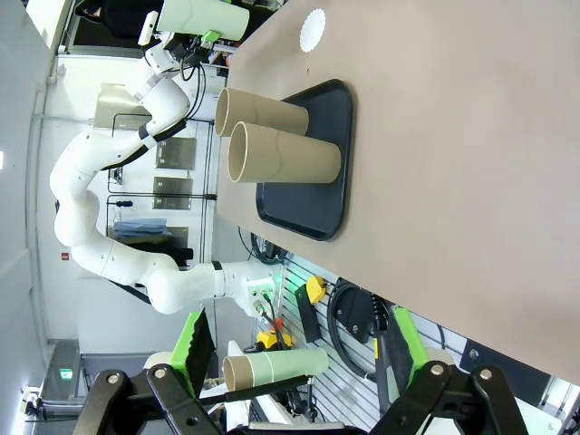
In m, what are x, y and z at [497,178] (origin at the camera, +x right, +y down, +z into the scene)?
(0.200, -0.046, 0.270)

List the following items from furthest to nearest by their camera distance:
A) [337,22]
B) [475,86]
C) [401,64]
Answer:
1. [337,22]
2. [401,64]
3. [475,86]

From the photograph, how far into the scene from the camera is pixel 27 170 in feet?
9.557

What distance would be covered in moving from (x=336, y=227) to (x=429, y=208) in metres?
0.166

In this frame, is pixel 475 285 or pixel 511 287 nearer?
pixel 511 287

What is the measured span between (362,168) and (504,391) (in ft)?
1.320

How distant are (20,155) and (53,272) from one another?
1.627 metres

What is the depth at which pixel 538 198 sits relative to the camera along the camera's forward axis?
9.10 inches

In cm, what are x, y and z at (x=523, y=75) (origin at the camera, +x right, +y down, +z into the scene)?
(22.2, -14.4, 23.2)

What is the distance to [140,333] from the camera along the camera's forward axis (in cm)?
410.5

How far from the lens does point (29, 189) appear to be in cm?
300.5

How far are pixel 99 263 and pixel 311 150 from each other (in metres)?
0.694

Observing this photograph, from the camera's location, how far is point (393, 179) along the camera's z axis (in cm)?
39.9

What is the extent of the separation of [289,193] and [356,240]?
0.224 m

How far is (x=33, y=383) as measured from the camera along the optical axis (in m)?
2.731

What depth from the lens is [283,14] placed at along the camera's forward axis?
69.6 cm

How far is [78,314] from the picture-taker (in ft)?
12.054

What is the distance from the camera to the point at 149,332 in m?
4.169

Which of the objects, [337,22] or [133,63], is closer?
[337,22]

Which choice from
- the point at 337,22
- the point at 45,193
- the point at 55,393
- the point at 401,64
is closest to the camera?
the point at 401,64

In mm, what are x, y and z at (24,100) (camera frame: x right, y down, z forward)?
(-2824, -1342, 2442)

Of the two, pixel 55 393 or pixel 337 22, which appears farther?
pixel 55 393

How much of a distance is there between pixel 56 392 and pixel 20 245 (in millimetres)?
1818
